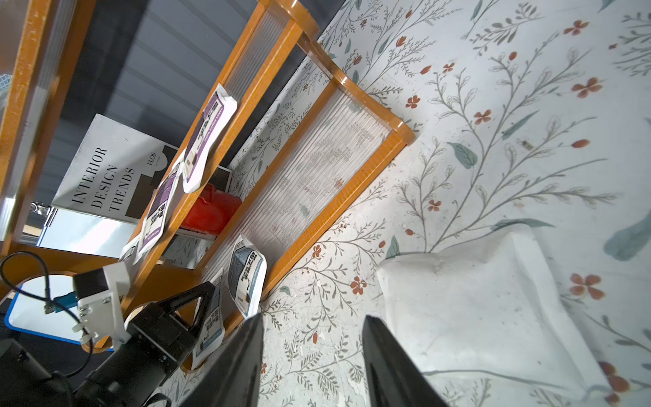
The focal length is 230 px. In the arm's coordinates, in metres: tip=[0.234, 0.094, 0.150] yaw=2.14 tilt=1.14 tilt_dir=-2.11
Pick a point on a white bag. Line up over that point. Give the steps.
White bag: pixel (478, 318)
Spot straight below the gripper: (434, 331)
Offset right in the image ~ 0.032 m
Offset up in the image ~ 0.008 m
Image right, in the arm's axes = (cos(yaw), sin(yaw)) = (cos(2.14), sin(2.14)) = (-0.539, 0.842)
Image up, in the arm's axes = (-sin(yaw), cos(yaw)) = (-0.842, -0.539)
Move = offset right * image right + offset up * image up = 0.032 * (-0.539, 0.842) + 0.008 * (-0.842, -0.539) = (-0.024, 0.023) m
Target = tip + move = (0.234, 0.094) + (-0.024, 0.023) = (0.210, 0.117) m
Length of the move = sqrt((-0.024)**2 + 0.023**2) = 0.033 m
Lined up before the move (within 0.02 m)? 0.033 >= 0.02, so no
